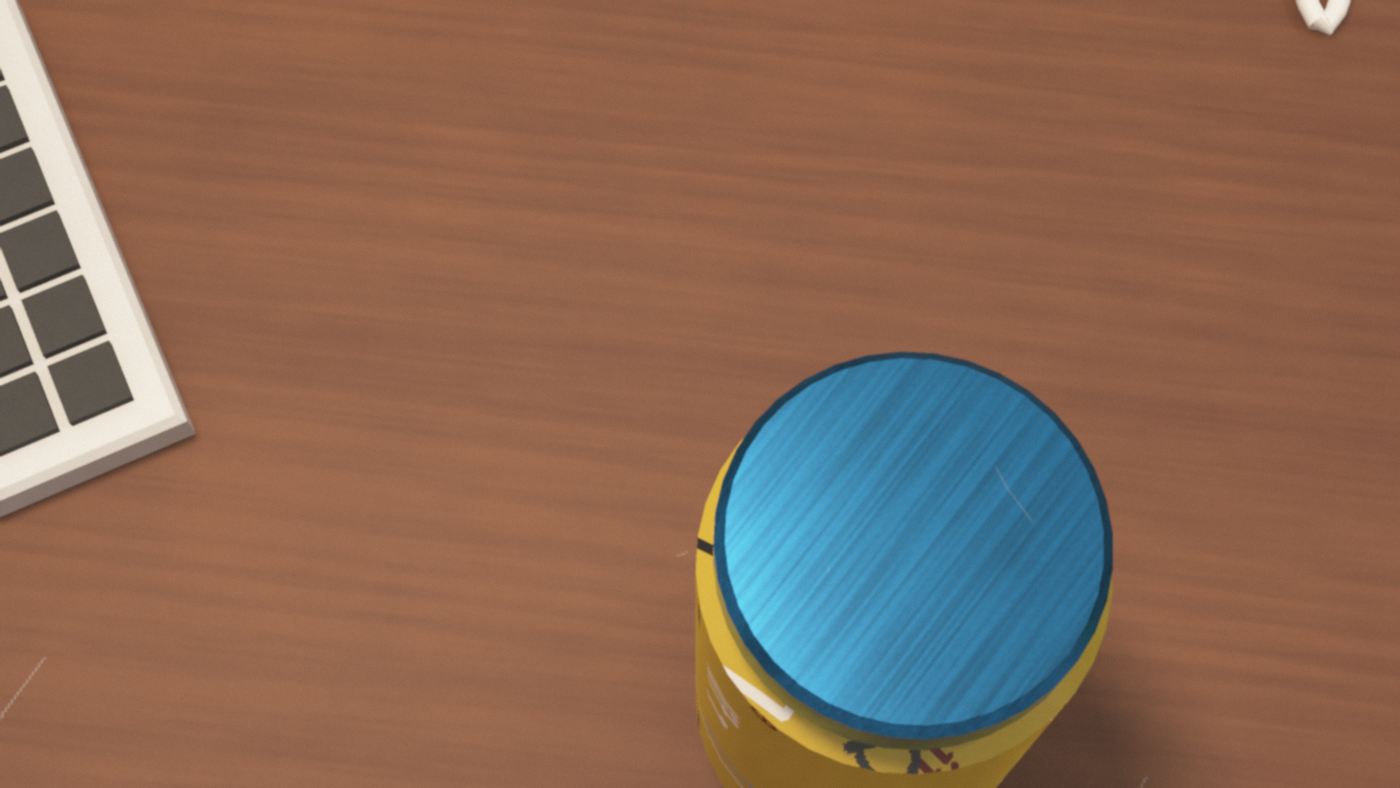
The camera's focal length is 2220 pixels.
> Estimate how far from the lens the jar seen at x=897, y=580 is. (Unit: centimeters) Leave out the unit.
38.4
> Find the distance between pixel x=719, y=0 and the camera. (Unit: centimeters) Leave out the unit.
59.0
> Does pixel x=985, y=554 fall at a range of less than 77 centimeters from the camera?
Yes.
> Between pixel x=985, y=554 and the jar seen at x=897, y=580, what's the distance, in centimeters? Leave out the unit.
1.6
> What's the z-distance of pixel x=684, y=606 from the camera, in centimeters? Leave out the unit.
53.7
